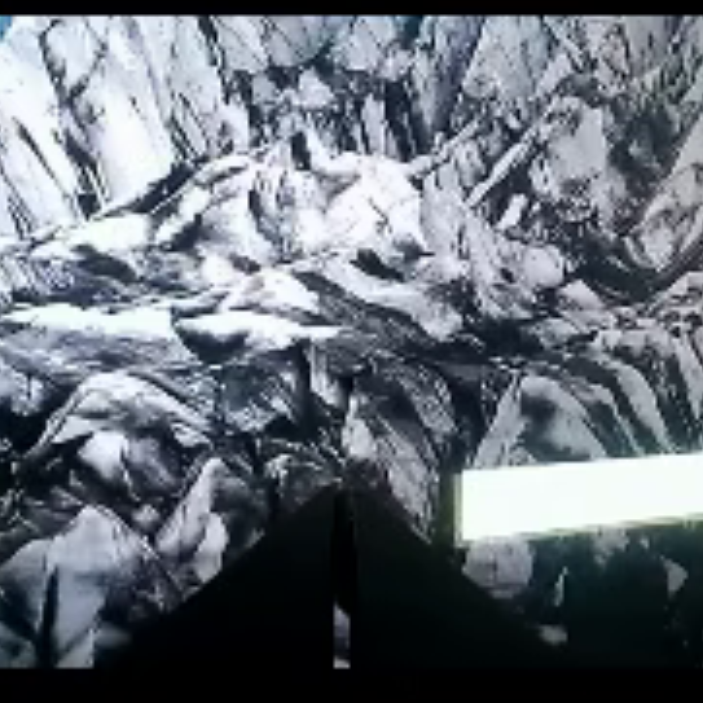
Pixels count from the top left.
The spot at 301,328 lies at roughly 48.1 cm from the camera.
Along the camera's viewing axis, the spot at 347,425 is 49.2 cm out.
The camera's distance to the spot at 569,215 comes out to 55.4 cm.
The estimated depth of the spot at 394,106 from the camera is 50.6 cm.
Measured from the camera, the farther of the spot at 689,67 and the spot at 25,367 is the spot at 689,67.
